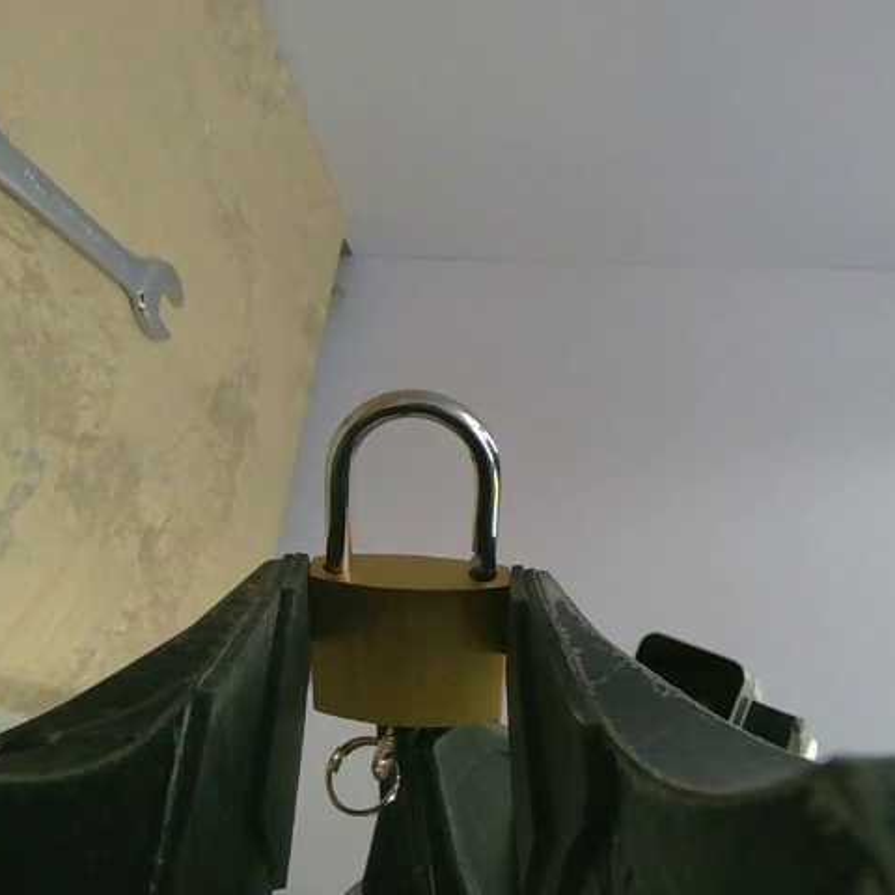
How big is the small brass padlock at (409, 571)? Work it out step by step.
Actual span ≈ 6.0 cm
Edge pixels: (409, 392), (409, 726)
Span in pixels = 726 - 392 = 334 px
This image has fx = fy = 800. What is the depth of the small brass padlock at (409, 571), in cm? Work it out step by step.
Distance = focal length × actual span / span in pixels = 800 × 6.0 / 334 = 14.4 cm
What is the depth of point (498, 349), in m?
0.853
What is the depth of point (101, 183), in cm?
44.5
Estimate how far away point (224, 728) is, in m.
0.085
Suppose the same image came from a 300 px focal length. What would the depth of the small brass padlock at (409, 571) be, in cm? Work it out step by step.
Distance = focal length × actual span / span in pixels = 300 × 6.0 / 334 = 5.4 cm
